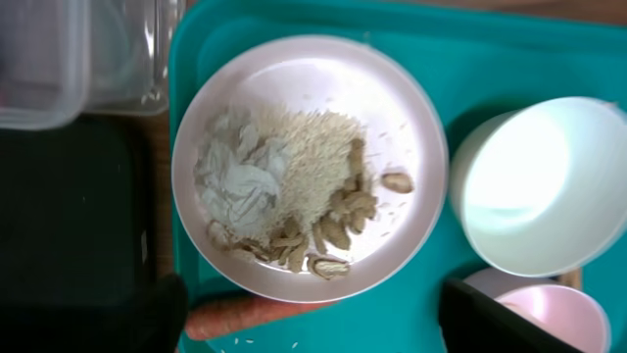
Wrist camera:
[INFO] depth gap pixel (x=291, y=321) vs pixel (x=31, y=61): 6.5 cm
[INFO] pixel (x=31, y=61) to pixel (x=359, y=291) straight line: 27.4 cm
[INFO] farther of pixel (x=544, y=272) and pixel (x=218, y=291): Pixel (x=218, y=291)
[INFO] distance camera to pixel (x=45, y=303): 25.0 cm
[INFO] depth reading for pixel (x=359, y=291): 24.3 cm
[INFO] point-to-point distance pixel (x=602, y=57)–pixel (x=544, y=272): 16.1 cm
[INFO] 3D distance between pixel (x=45, y=303) and pixel (x=218, y=291): 13.6 cm
